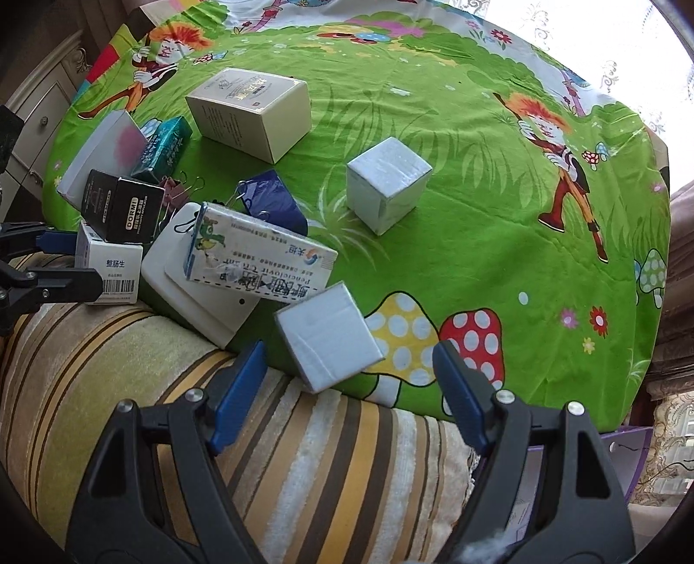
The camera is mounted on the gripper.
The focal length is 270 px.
**From where this photo was taken, how far away is the blue-and-white medicine box at (256, 258)? Give it in mm. A rough figure will do. Just the number.**
116

**When you look at this picture and think about how far things are from the camera, which would you say is nearer, the white cube at (386, 189) or the small white box at (328, 334)?**
small white box

**What's the camera depth reading for the white flat box at (195, 295)? Give it in mm. A rough figure will do. Just the number.**
136

**For this image, determine the depth of the spot at (305, 398). Give it in mm. A rough figure will do. Just the number.**
121

